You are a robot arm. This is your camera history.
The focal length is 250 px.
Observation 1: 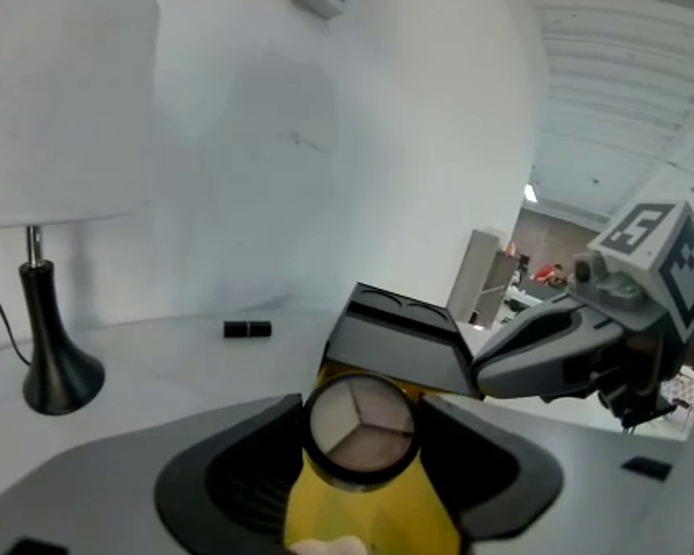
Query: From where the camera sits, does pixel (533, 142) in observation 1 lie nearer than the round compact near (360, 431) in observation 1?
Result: No.
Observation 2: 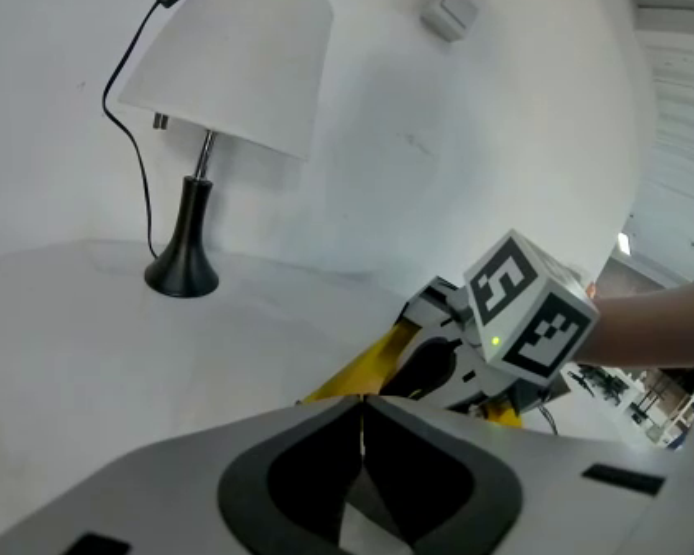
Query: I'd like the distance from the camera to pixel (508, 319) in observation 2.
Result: 13.4 cm.
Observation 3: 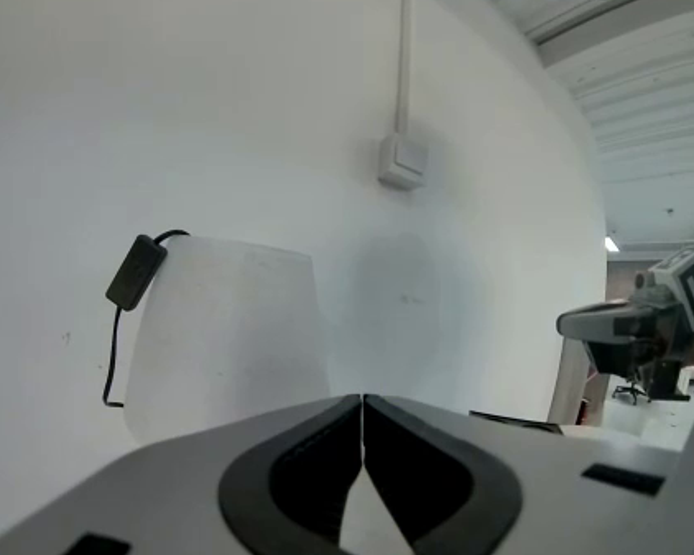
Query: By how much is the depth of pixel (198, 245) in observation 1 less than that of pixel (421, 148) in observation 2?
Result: 11.4 cm.
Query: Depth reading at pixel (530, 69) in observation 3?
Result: 81.8 cm.
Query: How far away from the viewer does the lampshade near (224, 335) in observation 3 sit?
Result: 16.6 cm.
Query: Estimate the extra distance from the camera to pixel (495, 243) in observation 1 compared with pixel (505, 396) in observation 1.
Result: 86.9 cm.
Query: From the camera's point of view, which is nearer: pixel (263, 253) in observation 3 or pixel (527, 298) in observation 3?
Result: Pixel (263, 253) in observation 3.
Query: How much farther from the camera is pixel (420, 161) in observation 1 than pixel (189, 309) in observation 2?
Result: 36.4 cm.
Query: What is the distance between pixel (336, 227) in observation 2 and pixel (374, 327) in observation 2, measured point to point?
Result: 21.3 cm.
